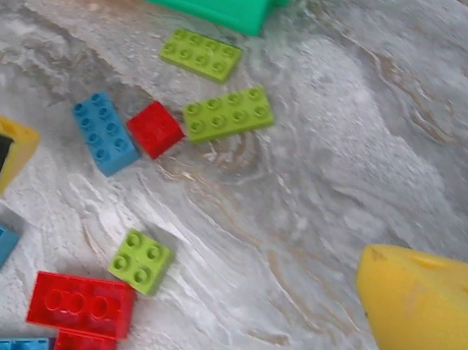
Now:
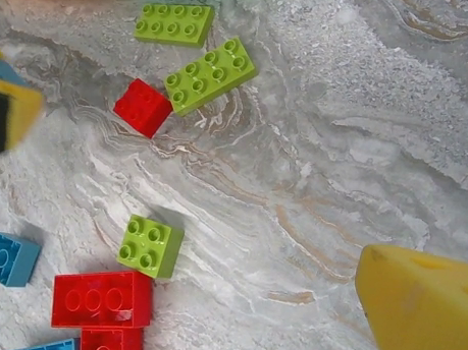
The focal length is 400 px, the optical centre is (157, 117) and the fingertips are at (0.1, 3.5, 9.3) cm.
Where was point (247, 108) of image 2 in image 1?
[257, 154]
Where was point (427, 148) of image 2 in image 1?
[410, 230]
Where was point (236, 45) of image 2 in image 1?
[259, 93]
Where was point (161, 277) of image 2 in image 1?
[148, 294]
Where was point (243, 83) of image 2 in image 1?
[257, 130]
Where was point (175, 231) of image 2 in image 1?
[170, 253]
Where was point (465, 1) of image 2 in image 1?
[461, 114]
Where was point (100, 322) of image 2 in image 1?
[79, 326]
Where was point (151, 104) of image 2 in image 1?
[167, 129]
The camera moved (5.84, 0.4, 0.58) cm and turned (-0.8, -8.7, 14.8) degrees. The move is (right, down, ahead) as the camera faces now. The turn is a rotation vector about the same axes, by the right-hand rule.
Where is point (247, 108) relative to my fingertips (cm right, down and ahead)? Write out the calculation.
Same point in image 1: (257, 154)
Lens distortion: small
Corrected for the turn = (257, 154) rotated by (0.8, 8.7, -14.8) degrees = (330, 114)
Disparity in x = 330 - 247 = 83 px
Pixels from centre = 330 - 157 = 173 px
Depth = (focal length * move right - pixels from centre * move ahead) / disparity = (400 * 5.84 - 173 * 0.58) / 83 = (2336 - 100.34) / 83 = 2235.66 / 83 = 26.9 cm
Right of the camera = (x - centre x) * depth / focal length = (247 - 157) * 26.9 / 400 = 6.1 cm
Down from the camera = (y - centre y) * depth / focal length = (108 - 117) * 26.9 / 400 = -0.6 cm
From the fingertips = (right, down, depth) - fingertips = (6.1, -0.6, 26.9) - (0.1, 3.5, 9.3) = (6.0, -4.1, 17.6) cm
Would the fingertips close on that exact spot? no
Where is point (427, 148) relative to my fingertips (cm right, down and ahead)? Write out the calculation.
Same point in image 1: (410, 230)
Lens distortion: small
Corrected for the turn = (410, 230) rotated by (0.8, 8.7, -14.8) degrees = (527, 153)
Disparity in x = 527 - 427 = 100 px
Pixels from centre = 527 - 157 = 370 px
Depth = (focal length * move right - pixels from centre * move ahead) / disparity = (400 * 5.84 - 370 * 0.58) / 100 = (2336 - 214.6) / 100 = 2121.4 / 100 = 21.2 cm
Right of the camera ≈ 14.5 cm
Down from the camera ≈ 1.6 cm
From the fingertips = (right, down, depth) - fingertips = (14.5, 1.6, 21.2) - (0.1, 3.5, 9.3) = (14.4, -1.9, 11.9) cm
Would the fingertips close on that exact spot? no
